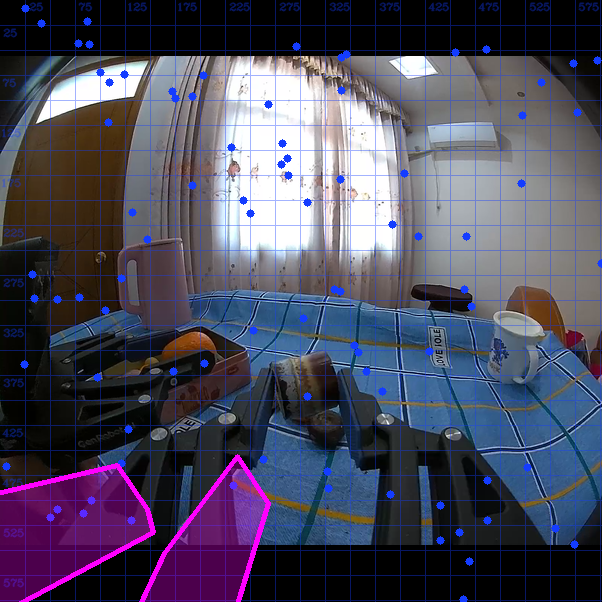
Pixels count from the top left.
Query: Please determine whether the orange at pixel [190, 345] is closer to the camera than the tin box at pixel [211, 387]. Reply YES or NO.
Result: YES.
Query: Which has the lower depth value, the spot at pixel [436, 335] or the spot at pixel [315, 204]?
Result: The spot at pixel [436, 335].
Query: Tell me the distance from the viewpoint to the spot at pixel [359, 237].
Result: 177.8 centimetres.
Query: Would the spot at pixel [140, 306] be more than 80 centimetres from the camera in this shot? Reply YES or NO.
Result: NO.
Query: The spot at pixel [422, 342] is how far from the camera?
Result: 37.6 centimetres.
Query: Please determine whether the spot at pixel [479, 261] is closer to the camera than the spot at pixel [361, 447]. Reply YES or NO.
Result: NO.
